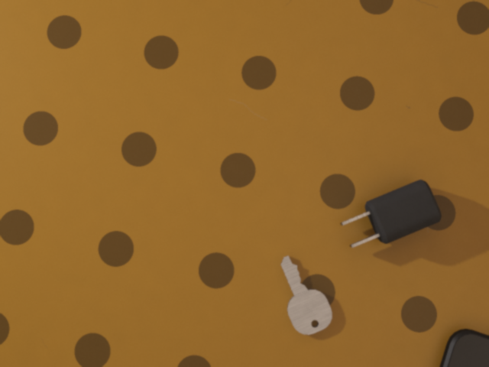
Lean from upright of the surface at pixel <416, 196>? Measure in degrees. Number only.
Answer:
88
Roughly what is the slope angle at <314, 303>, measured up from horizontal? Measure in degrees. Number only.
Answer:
0
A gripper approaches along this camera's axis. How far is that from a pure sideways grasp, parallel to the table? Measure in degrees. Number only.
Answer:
85
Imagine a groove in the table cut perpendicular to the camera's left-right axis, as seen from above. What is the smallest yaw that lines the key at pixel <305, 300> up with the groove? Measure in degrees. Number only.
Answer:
22
